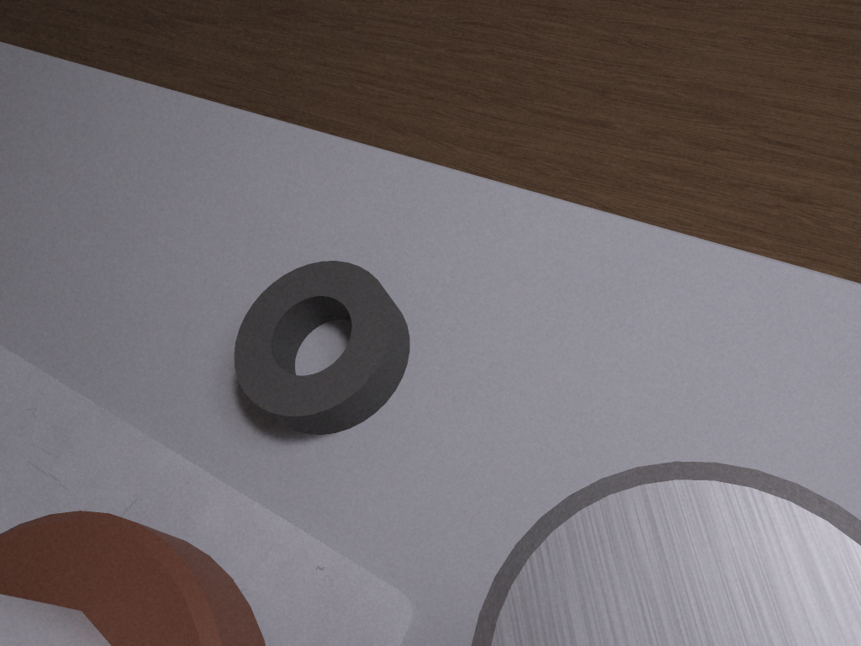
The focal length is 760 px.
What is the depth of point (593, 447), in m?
0.243
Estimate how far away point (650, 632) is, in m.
0.104
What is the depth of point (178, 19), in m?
1.563
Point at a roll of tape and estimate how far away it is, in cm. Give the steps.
Position in the image: (346, 378)
Edge pixels: (259, 406), (385, 291)
Span in the image = √((385 − 259)² + (406 − 291)²) = 171 px
Actual span ≈ 6.0 cm
Depth = focal length × actual span ÷ span in the image = 760 × 6.0 ÷ 171 = 26.7 cm
